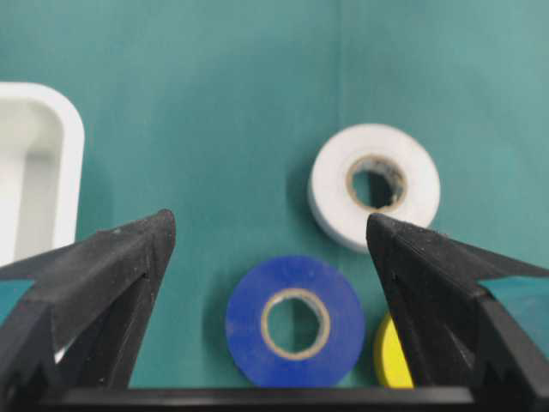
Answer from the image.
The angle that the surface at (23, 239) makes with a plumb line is 89°.
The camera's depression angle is 72°.
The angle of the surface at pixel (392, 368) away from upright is 86°.
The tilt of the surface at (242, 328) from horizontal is 2°.
